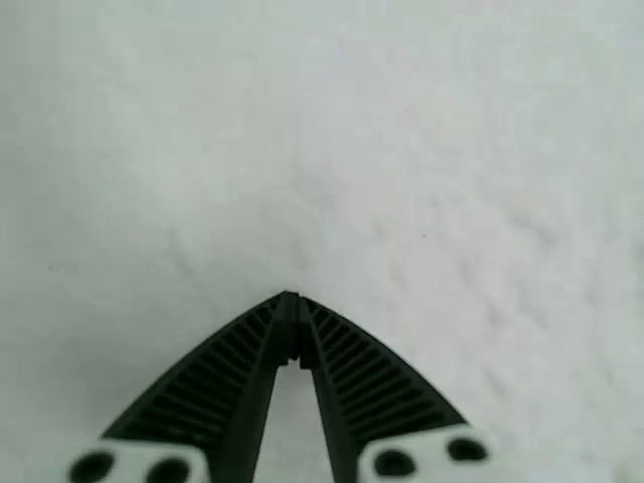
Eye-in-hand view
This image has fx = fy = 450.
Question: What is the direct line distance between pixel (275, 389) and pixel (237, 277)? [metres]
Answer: Looks like 0.033 metres.

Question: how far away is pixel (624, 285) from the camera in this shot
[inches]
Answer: Approximately 4.7 inches.

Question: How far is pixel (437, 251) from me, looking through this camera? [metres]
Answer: Maybe 0.119 metres.

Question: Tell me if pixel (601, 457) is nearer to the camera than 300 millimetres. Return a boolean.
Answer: true

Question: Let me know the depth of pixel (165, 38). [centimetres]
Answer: About 11.2 centimetres.

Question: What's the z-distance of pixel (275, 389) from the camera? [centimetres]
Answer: Estimated at 12.6 centimetres.

